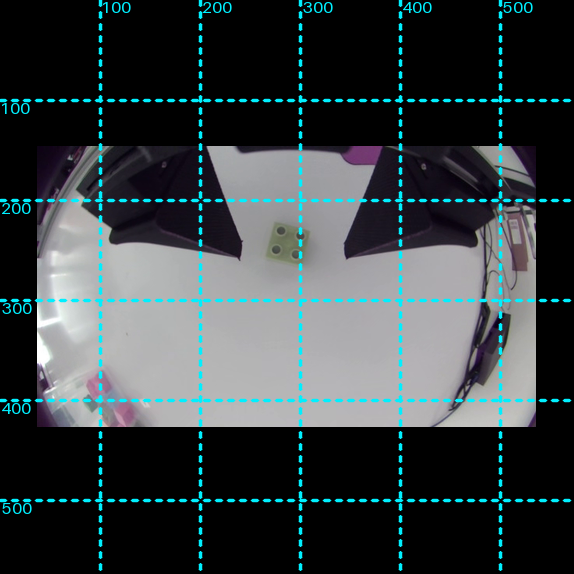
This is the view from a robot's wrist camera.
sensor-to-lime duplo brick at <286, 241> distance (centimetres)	14.3
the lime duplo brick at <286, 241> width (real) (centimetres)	3.2
